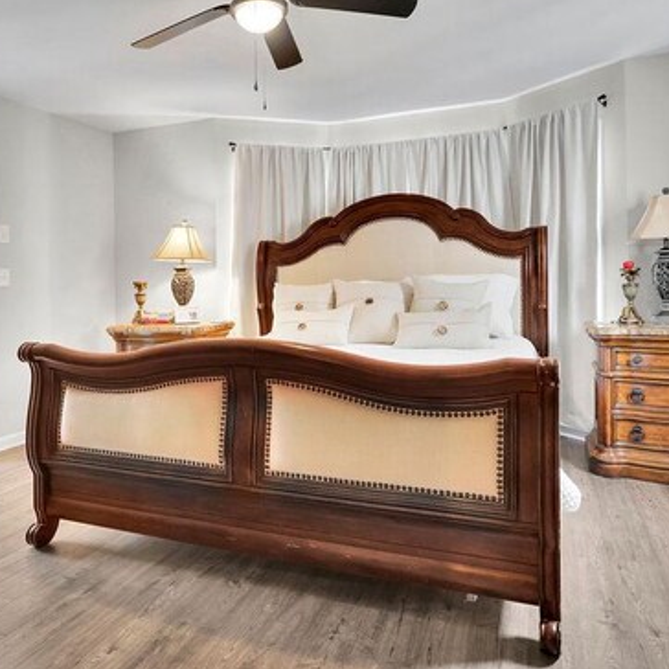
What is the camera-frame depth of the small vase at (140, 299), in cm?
479.3
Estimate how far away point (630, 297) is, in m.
3.520
